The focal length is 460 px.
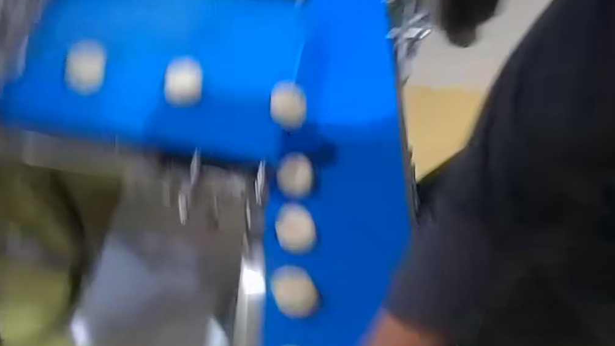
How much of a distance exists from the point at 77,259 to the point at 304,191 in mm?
735

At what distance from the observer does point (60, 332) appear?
3.743 feet

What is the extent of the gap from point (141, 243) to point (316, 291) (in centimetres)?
70.6

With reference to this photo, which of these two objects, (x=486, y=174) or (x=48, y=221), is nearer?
(x=486, y=174)

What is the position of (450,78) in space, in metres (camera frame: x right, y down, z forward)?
(0.504, -0.335, 1.792)

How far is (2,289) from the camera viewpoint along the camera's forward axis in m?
1.101

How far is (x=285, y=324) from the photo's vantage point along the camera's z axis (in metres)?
0.562

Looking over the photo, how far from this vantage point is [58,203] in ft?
3.458

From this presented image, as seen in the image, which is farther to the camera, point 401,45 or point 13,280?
point 13,280

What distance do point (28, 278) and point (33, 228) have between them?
18.7cm

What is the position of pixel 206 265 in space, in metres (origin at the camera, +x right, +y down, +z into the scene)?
(-0.271, 0.248, 1.195)

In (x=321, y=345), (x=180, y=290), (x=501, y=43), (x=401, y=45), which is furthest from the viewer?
(x=501, y=43)

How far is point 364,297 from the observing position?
23.89 inches

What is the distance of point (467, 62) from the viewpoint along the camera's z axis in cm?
178.7

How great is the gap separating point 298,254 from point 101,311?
2.462ft

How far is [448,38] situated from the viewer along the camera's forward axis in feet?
5.901

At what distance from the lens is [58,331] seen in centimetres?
114.0

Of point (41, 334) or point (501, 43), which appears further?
point (501, 43)

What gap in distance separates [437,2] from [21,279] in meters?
1.650

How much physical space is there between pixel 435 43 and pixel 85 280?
1.436 meters

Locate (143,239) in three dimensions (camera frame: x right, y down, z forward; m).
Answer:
(-0.426, 0.172, 1.147)

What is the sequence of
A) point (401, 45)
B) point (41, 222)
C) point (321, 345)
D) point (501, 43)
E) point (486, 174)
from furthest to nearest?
point (501, 43) > point (41, 222) > point (401, 45) > point (321, 345) > point (486, 174)

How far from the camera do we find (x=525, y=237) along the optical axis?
0.383 m
